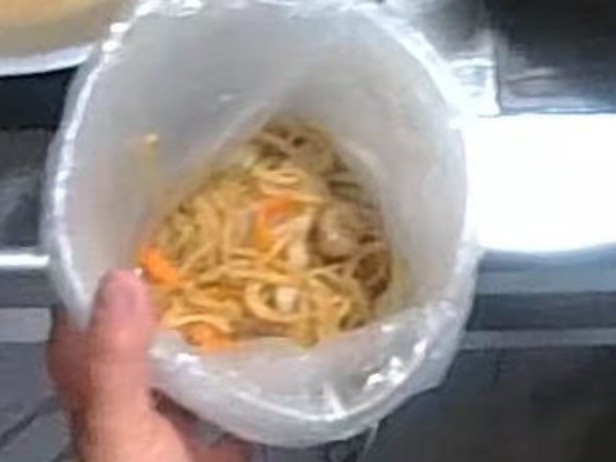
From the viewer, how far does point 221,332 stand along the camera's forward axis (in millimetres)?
453

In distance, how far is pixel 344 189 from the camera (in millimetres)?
486

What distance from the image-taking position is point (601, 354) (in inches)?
48.81

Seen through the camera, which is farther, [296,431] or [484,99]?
[484,99]

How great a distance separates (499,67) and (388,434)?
2.573 ft

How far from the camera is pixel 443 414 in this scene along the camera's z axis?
1.255 meters

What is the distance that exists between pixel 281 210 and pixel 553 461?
86.7 cm

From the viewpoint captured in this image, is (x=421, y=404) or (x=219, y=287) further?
(x=421, y=404)

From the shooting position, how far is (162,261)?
465 millimetres

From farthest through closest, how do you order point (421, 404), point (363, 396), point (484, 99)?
point (421, 404)
point (484, 99)
point (363, 396)

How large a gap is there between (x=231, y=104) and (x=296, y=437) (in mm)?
139

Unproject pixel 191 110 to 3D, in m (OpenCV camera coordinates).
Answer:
(-0.044, -0.046, 0.431)

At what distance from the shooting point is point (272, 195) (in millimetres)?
468

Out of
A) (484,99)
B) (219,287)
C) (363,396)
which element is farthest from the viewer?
(484,99)

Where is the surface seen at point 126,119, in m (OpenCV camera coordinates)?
(-0.067, -0.041, 0.414)

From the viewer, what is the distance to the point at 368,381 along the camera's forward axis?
353 mm

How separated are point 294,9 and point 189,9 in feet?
0.120

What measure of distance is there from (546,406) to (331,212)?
0.840 metres

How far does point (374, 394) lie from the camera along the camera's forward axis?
1.162 feet

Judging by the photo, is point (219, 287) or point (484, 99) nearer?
point (219, 287)

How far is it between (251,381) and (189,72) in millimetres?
120

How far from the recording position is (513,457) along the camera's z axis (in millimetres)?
1253

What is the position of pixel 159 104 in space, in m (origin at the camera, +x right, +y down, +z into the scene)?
(-0.055, -0.047, 0.421)
